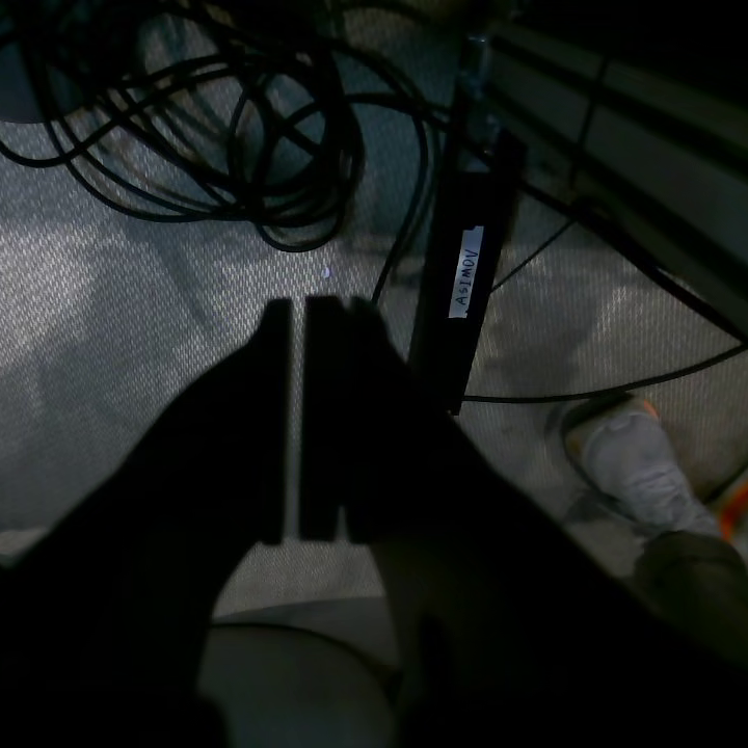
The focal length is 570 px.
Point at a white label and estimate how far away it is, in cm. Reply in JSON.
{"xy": [471, 245], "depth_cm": 60.6}
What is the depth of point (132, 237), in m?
0.67
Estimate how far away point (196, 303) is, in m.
0.72
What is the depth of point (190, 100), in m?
0.58
